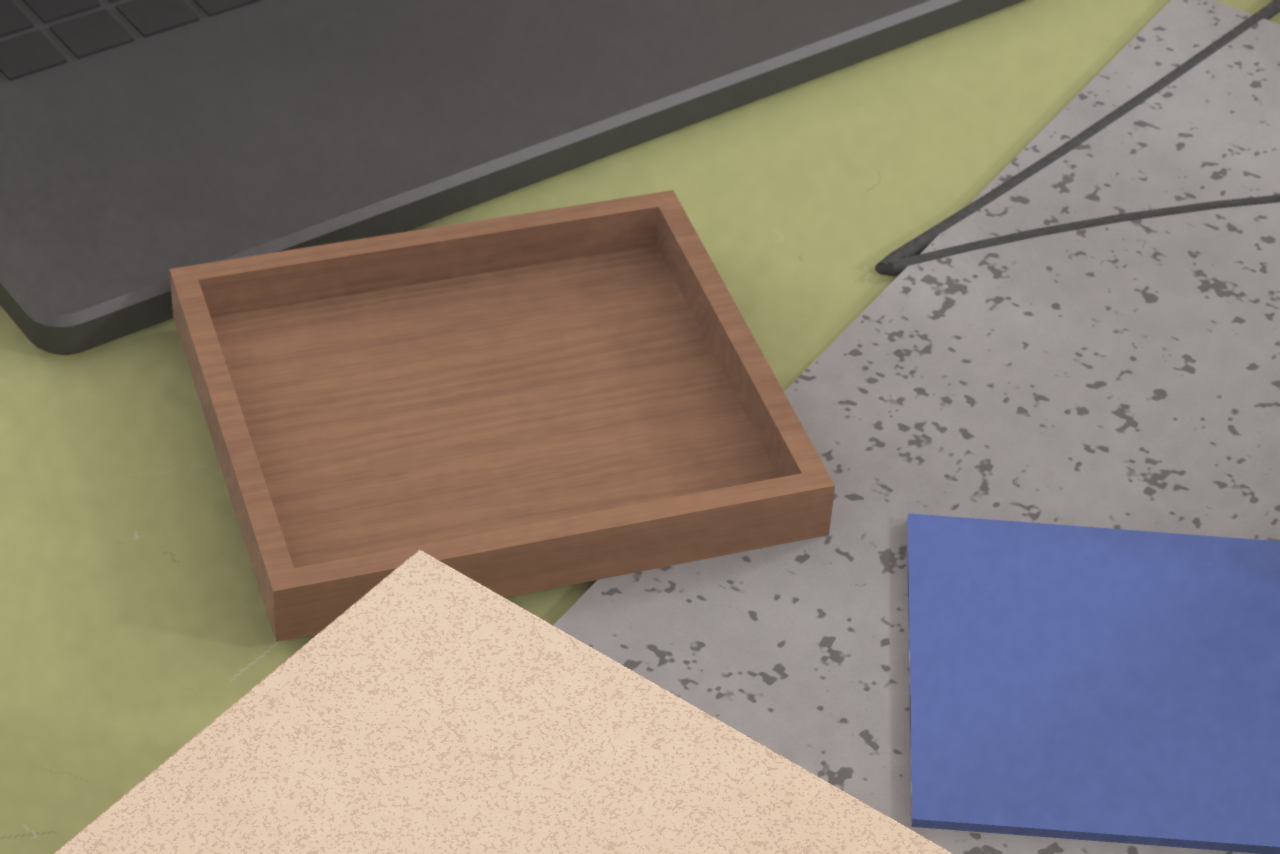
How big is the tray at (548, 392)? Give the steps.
True size: about 12.4 cm
Endpoints: (217, 456), (761, 351)
Size in the image = sqrt((761 - 217)^2 + (456 - 351)^2) = 554 px
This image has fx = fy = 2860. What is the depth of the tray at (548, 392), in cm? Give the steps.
Depth = focal length * true size / size in the image = 2860 * 12.4 / 554 = 64.0 cm
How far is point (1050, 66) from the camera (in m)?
0.771
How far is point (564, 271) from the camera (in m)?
0.684
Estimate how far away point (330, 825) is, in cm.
47.4
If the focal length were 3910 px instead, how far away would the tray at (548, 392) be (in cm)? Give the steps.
Depth = focal length * true size / size in the image = 3910 * 12.4 / 554 = 87.5 cm
